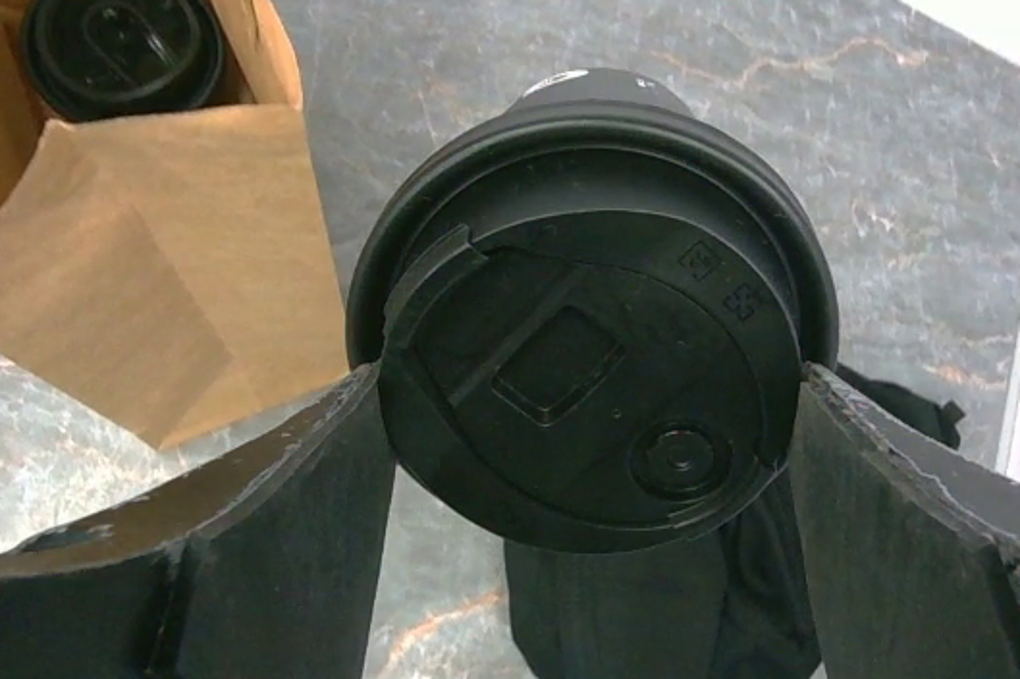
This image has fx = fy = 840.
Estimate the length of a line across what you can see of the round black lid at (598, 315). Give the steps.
Actual span ≈ 8.2 cm
Edge pixels: (456, 510), (729, 139)
Span in the image = sqrt((729 - 456)^2 + (510 - 139)^2) = 461 px
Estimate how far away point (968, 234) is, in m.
0.673
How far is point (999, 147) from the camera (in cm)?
71.6
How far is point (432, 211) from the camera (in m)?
0.139
